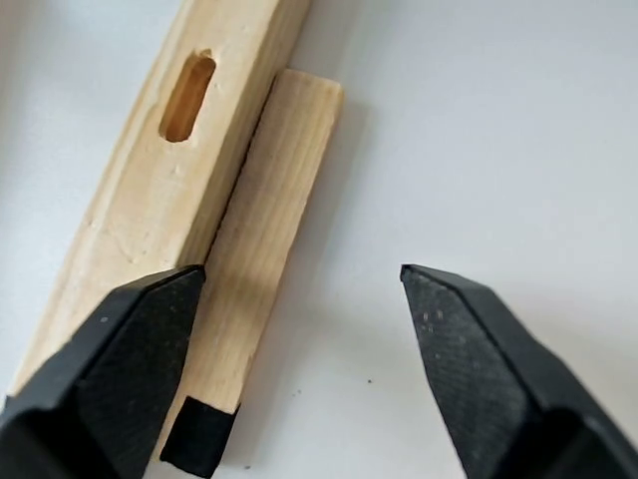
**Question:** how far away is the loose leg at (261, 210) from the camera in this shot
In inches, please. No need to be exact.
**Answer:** 4 inches, roughly.

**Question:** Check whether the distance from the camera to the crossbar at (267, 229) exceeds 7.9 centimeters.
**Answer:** Yes

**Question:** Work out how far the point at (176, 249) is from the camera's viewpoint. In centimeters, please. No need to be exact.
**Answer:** The depth is 9 centimeters.

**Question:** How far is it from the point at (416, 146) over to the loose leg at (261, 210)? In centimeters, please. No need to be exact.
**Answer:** ~6 centimeters

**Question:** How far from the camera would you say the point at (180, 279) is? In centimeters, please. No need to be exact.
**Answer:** Approximately 9 centimeters.

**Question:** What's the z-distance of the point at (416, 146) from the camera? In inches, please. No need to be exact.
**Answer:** I'd estimate 5 inches.

